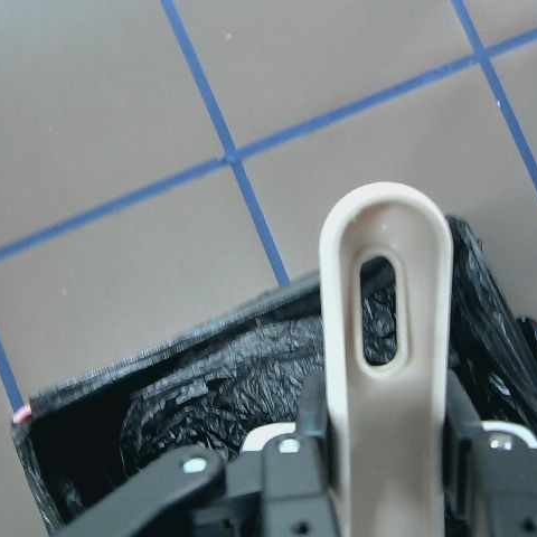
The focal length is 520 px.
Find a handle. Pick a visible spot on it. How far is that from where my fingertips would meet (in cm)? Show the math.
Where the fingertips would meet: at (382, 394), depth ≈ 15.9 cm
Handle: at (386, 408), depth ≈ 14.9 cm
Ahead = object depth - fingertip depth = 14.9 - 15.9 = -1.0 cm
Right of the fingertips ≈ 0.0 cm
Down from the fingertips ≈ 0.2 cm
Distance = sqrt(ahead^2 + right^2 + down^2) = sqrt((-1.0)^2 + 0.0^2 + 0.2^2) = 1.0 cm
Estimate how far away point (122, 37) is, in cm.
45.5
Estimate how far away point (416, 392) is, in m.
0.145
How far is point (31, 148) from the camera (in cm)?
44.4
